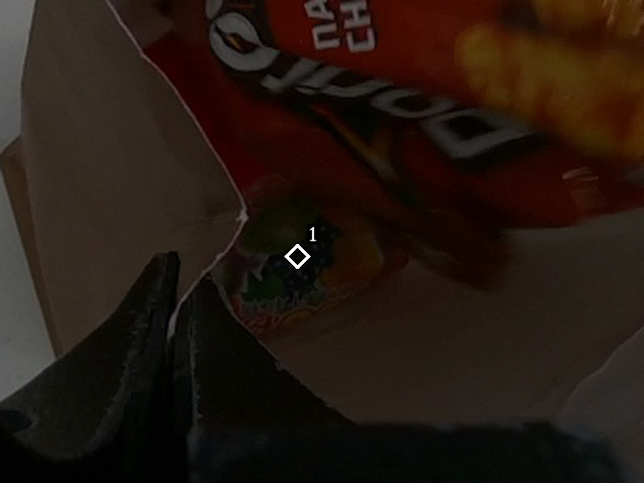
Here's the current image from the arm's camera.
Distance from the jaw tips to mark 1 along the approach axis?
about 3.6 inches
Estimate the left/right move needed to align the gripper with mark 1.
right by 1.6 inches
